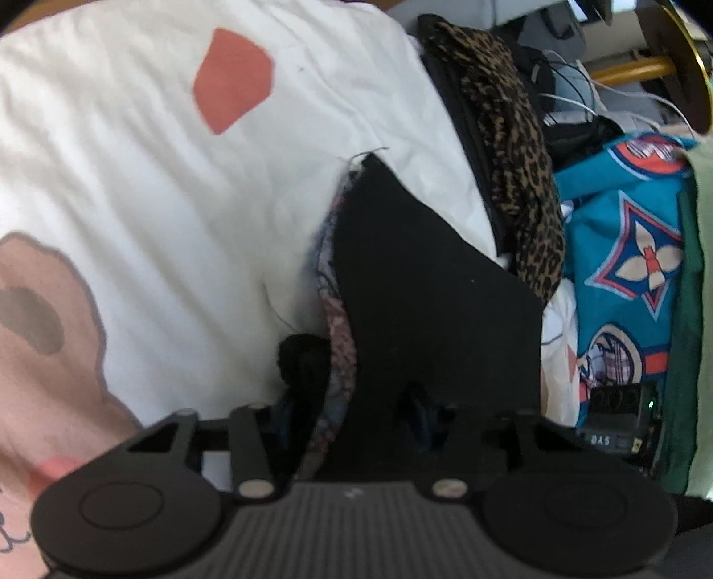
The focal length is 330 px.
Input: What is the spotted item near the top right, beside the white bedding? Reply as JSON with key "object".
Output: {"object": "leopard-print cloth"}
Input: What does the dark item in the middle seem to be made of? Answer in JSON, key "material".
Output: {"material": "fabric"}
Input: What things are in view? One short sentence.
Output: A black gripper, white printed bedding, a folded black cloth, a leopard-print cloth, blue patterned fabric, green fabric, cables and a small black device are in view.
Input: At what distance from the camera does the white quilt at (155, 187) appear? Use inches. Round it. Just the number.
Output: 5
